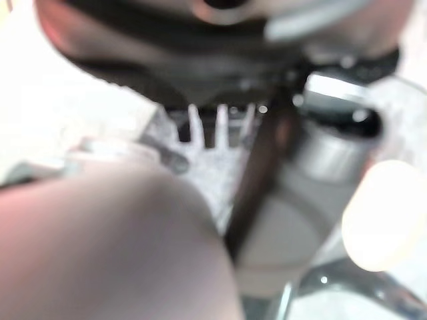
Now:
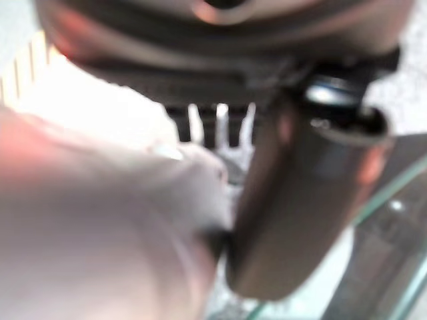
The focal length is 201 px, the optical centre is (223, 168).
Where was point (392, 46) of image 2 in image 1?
on the gripper
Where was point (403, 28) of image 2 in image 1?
on the gripper
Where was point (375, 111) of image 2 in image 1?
on the gripper
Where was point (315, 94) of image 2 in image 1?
moved
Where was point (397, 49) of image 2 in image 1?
on the gripper
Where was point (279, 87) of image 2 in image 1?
on the gripper
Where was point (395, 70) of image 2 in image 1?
on the gripper
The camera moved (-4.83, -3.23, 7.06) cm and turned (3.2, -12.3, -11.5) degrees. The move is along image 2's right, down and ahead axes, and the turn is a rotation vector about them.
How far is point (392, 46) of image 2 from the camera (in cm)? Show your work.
Same point in image 1: it moves with the camera, so can't triangulate
Depth by eye ≈ 4.6 cm
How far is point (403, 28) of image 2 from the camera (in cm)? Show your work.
Same point in image 1: it moves with the camera, so can't triangulate
Depth by eye ≈ 4.4 cm
